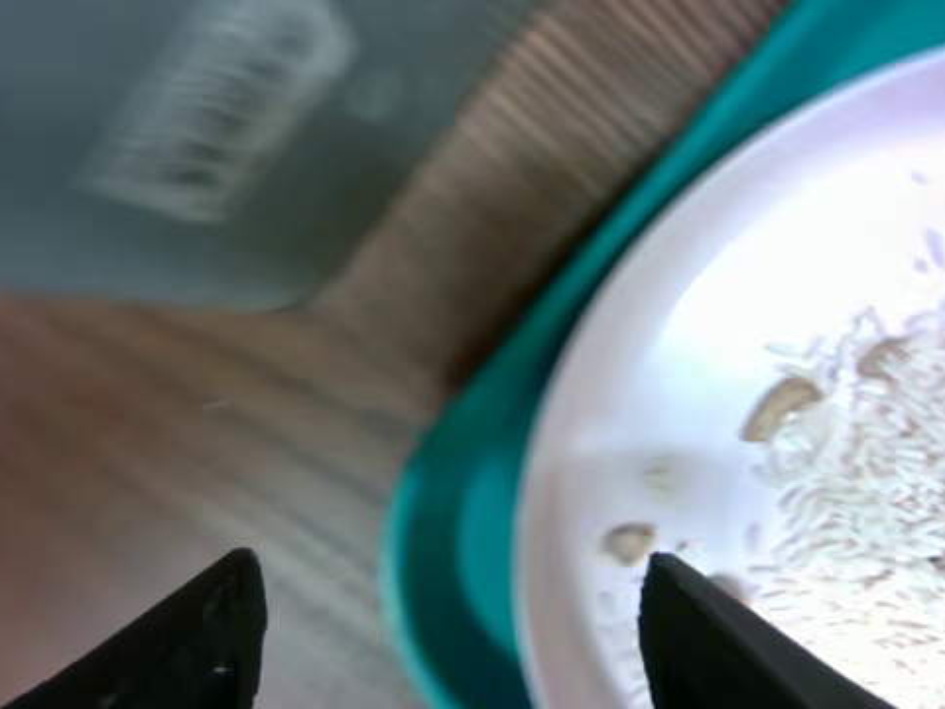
> In the photo, does the teal tray at pixel x=833, y=38 appear to the left of the hand?
no
> In the photo, does the plate at pixel x=930, y=158 appear to the left of the hand?
no
> In the photo, does the barcode sticker at pixel x=260, y=52 appear to the left of the hand?
yes
> What is the up/down distance the TCP must travel in the tool frame to align with the barcode sticker at pixel x=260, y=52 in cm?
7.2 up
> After a 3 cm push forward along its pointing axis, is the end effector still shy of the teal tray at pixel x=833, y=38?
yes
